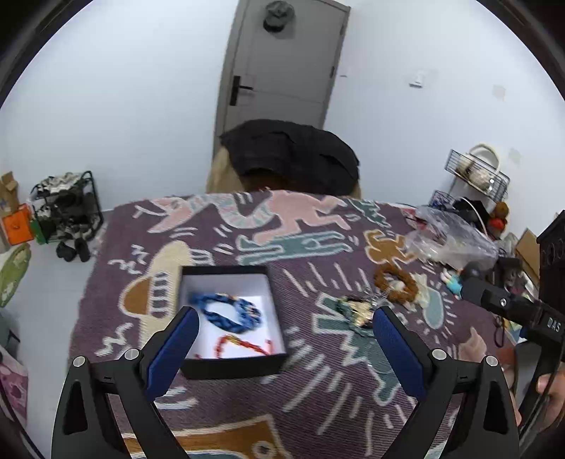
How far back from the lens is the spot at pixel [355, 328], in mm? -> About 272 mm
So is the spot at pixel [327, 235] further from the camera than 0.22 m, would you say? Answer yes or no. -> Yes
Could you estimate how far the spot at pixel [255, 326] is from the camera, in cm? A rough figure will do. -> About 24 cm
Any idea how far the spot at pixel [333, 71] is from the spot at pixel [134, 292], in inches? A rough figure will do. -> About 77 in
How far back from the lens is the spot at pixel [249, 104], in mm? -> About 1338 mm
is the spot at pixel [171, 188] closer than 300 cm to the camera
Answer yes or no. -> Yes
